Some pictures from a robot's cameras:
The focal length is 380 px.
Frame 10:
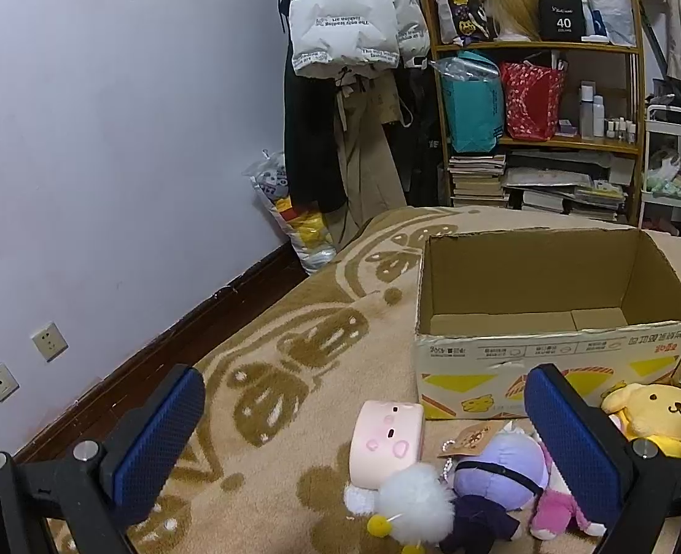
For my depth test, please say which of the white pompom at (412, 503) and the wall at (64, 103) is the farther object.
The wall
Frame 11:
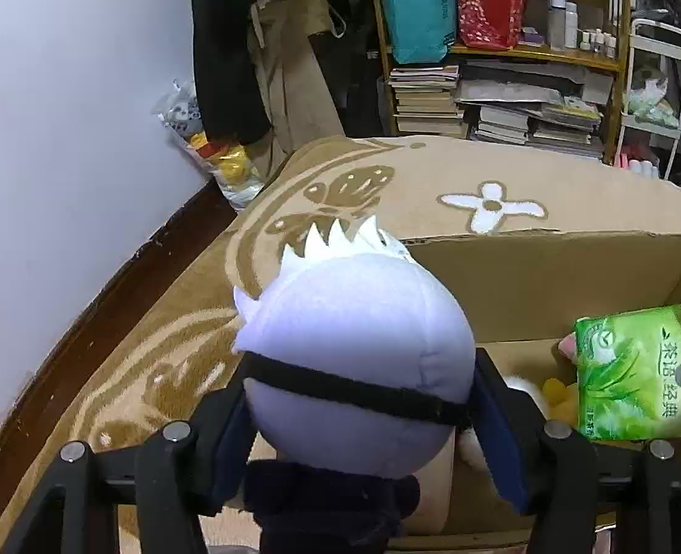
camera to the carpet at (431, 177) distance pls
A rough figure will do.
43 cm
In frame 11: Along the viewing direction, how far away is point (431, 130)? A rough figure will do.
105 cm
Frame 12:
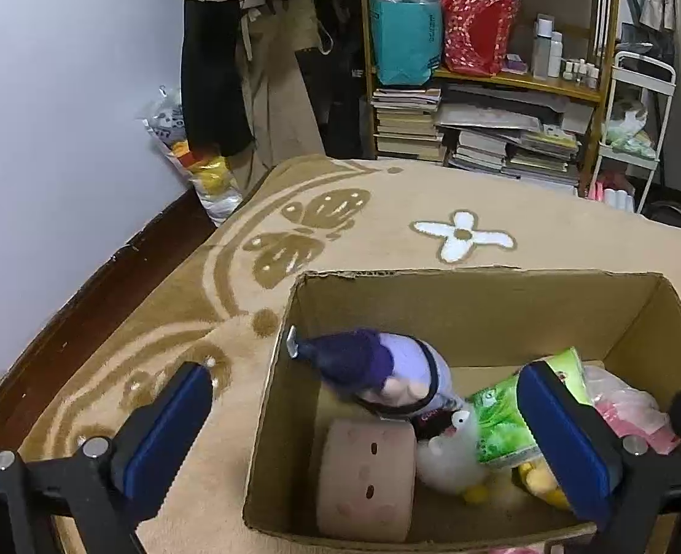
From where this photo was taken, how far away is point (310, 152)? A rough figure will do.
111 cm
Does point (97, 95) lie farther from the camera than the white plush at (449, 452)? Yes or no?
Yes
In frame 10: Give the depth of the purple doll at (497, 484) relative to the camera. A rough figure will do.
22 cm
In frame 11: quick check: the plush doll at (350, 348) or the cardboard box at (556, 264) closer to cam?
The plush doll
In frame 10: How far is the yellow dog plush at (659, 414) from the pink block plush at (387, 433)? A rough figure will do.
22 cm
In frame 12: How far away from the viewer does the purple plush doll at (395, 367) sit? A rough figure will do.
21 cm
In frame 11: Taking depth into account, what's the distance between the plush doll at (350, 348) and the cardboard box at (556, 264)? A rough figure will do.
16 cm
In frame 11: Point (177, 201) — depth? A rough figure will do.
117 cm
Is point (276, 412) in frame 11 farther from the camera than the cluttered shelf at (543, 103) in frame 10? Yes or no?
No
